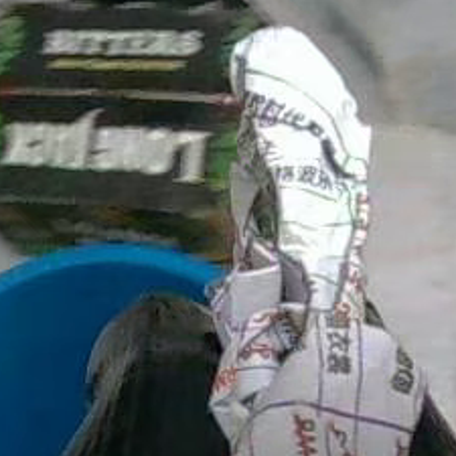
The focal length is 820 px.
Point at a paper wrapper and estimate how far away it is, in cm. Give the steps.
Position in the image: (319, 396)
Opposite edges: (213, 390), (419, 413)
Size in the image = √((419 - 213)² + (413 - 390)²) = 207 px
Actual size ≈ 1.6 cm
Depth = focal length × actual size / size in the image = 820 × 1.6 / 207 = 6.3 cm
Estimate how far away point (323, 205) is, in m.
0.07
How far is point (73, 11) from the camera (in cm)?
68.9
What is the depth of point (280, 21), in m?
0.84
